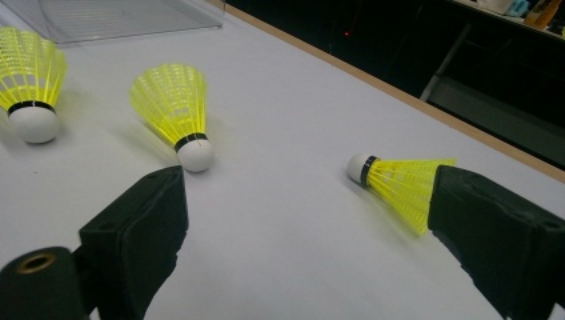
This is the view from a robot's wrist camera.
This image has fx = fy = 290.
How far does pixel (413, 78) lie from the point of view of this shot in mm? Estimated at 1658 millimeters.
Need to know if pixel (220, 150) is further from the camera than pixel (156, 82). Yep.
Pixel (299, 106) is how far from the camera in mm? Looks like 344 millimeters.
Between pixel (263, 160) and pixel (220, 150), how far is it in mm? ~38 millimeters
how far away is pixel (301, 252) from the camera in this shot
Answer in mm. It's roughly 194 millimeters from the lens.
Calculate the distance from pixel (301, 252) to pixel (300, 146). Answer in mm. My estimate is 118 millimeters.
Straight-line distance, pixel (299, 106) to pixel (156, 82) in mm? Close to 170 millimeters.
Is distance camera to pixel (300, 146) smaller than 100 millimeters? Nope.
